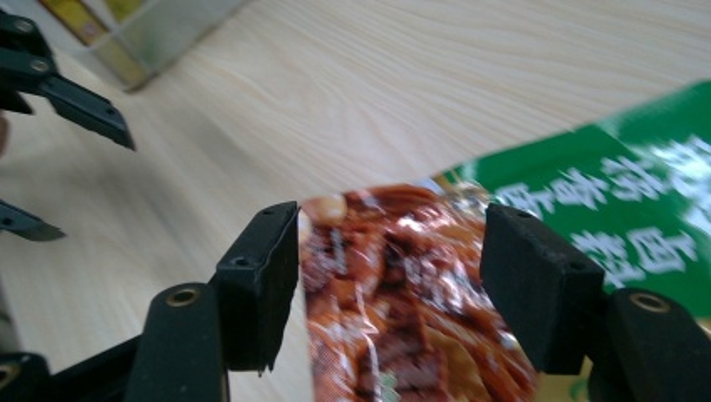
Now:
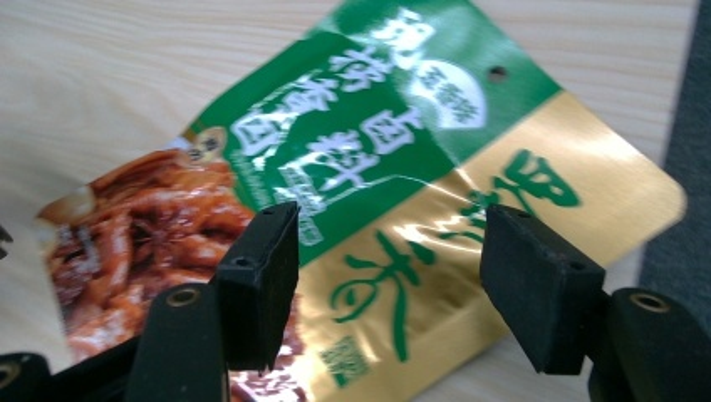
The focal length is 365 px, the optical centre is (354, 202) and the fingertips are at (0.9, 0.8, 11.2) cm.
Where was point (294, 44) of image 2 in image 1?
[564, 133]
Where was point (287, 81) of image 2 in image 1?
[555, 167]
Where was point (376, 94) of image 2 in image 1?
[647, 210]
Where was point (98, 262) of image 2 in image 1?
[345, 266]
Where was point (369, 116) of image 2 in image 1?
[637, 228]
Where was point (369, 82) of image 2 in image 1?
[641, 196]
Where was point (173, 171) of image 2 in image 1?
[431, 212]
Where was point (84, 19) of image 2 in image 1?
[352, 46]
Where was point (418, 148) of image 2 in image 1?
[689, 278]
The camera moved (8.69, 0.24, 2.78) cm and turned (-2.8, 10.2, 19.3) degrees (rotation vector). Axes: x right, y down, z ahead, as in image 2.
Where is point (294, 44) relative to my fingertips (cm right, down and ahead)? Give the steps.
In image 1: (564, 133)
Lens distortion: small
Without the rotation = (564, 133) rotated by (2.8, -10.2, -19.3) degrees = (454, 69)
Parallax in x = 454 - 294 = 160 px
Pixels from centre = 454 - 354 = 100 px
Depth = (focal length · move right - pixels from centre · move ahead) / parallax = (365 · 8.69 - 100 · 2.78) / 160 = (3171.85 - 278) / 160 = 2893.85 / 160 = 18.1 cm
Right of the camera = (x - centre x) · depth / focal length = (294 - 354) · 18.1 / 365 = -3.0 cm
Down from the camera = (y - centre y) · depth / focal length = (44 - 202) · 18.1 / 365 = -7.8 cm
From the fingertips = (right, down, depth) - fingertips = (-3.0, -7.8, 18.1) - (0.9, 0.8, 11.2) = (-3.9, -8.6, 6.9) cm
Between the fingers? no
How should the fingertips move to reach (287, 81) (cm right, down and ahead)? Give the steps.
In image 1: (555, 167)
Lens distortion: small
Without the rotation = (555, 167) rotated by (2.8, -10.2, -19.3) degrees = (456, 102)
Parallax in x = 456 - 287 = 169 px
Pixels from centre = 456 - 354 = 102 px
Depth = (focal length · move right - pixels from centre · move ahead) / parallax = (365 · 8.69 - 102 · 2.78) / 169 = (3171.85 - 283.56) / 169 = 2888.29 / 169 = 17.1 cm
Right of the camera = (x - centre x) · depth / focal length = (287 - 354) · 17.1 / 365 = -3.1 cm
Down from the camera = (y - centre y) · depth / focal length = (81 - 202) · 17.1 / 365 = -5.7 cm
From the fingertips = (right, down, depth) - fingertips = (-3.1, -5.7, 17.1) - (0.9, 0.8, 11.2) = (-4.0, -6.5, 5.9) cm
Between the fingers? no
